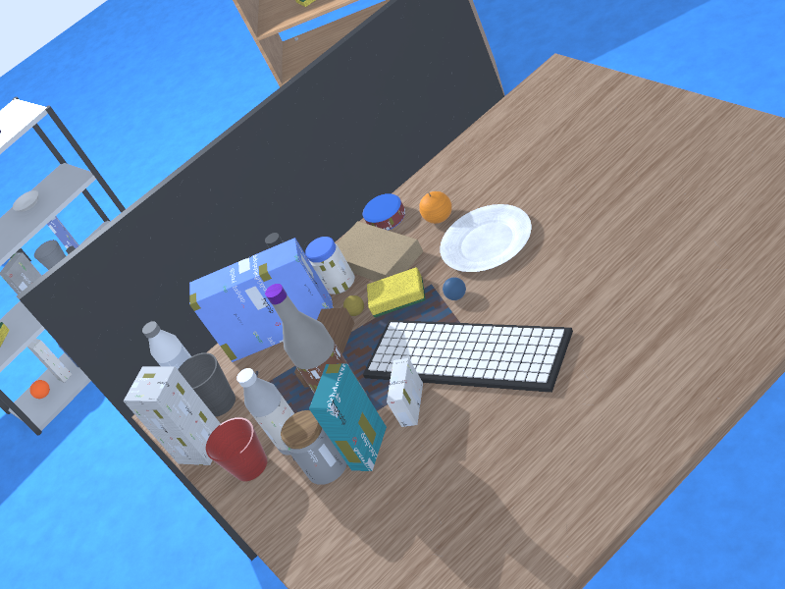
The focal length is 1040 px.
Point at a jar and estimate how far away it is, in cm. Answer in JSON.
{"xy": [330, 265], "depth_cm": 200.0}
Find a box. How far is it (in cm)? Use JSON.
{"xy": [173, 413], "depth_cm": 177.5}
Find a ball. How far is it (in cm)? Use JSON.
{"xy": [353, 305], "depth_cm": 196.3}
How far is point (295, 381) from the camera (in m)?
1.926
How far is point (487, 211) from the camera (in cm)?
203.9
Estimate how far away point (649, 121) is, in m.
2.065
